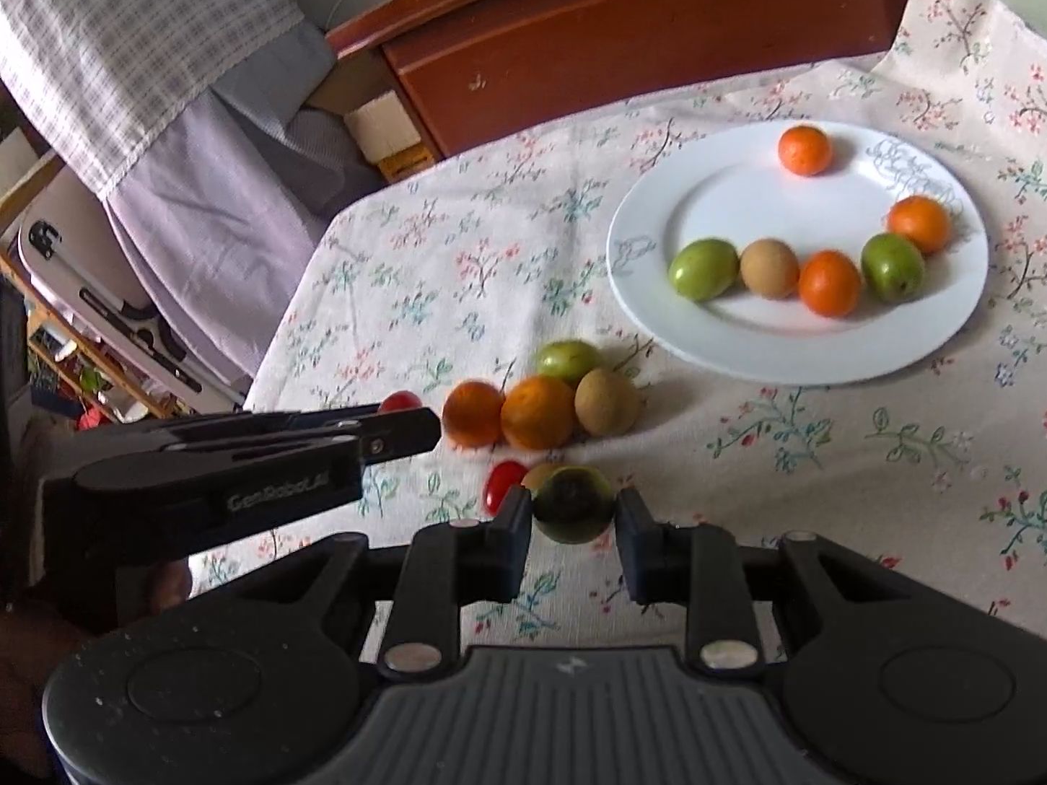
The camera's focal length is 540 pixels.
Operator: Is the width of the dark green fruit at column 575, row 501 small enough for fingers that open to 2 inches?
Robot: Yes.
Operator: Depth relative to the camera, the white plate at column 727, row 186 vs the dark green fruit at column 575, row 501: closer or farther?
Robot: Farther.
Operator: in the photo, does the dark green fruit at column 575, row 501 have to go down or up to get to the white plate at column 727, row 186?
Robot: Up.
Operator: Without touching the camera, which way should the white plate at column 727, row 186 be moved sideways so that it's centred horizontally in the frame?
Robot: Left.
